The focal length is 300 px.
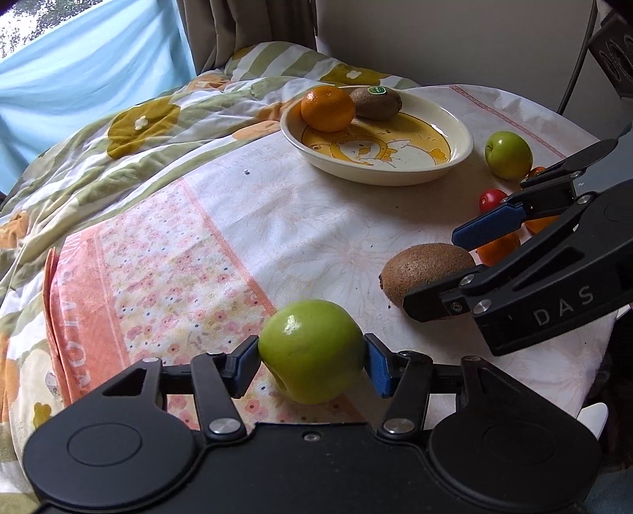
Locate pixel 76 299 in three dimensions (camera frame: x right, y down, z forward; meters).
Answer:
(-0.212, 0.022, 0.203)

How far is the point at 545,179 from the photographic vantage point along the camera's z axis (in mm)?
130

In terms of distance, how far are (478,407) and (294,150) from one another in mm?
292

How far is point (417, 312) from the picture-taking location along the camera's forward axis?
152 mm

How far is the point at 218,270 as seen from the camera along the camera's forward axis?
214 millimetres

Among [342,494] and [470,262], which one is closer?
[342,494]

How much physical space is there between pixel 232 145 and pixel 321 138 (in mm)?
386

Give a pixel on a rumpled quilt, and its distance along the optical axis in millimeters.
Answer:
(119, 138), 687 millimeters

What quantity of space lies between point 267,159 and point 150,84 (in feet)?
4.19

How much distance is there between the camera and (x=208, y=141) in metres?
0.66

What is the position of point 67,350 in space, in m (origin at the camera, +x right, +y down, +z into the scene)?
(-0.193, 0.060, 0.167)

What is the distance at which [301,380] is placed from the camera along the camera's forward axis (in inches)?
4.80

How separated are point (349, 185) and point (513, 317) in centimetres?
20.5

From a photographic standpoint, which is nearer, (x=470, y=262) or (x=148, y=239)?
(x=470, y=262)

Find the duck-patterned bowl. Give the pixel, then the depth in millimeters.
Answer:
(396, 180), 227 millimeters

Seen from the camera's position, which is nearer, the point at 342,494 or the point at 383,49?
the point at 342,494

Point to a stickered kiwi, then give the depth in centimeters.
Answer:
(376, 103), 29.0 centimeters

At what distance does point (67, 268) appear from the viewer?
22.1cm

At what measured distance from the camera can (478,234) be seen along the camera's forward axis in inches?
6.37

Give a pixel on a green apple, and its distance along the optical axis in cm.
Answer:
[313,348], 12.1 cm

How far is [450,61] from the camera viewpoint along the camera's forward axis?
2.438 feet
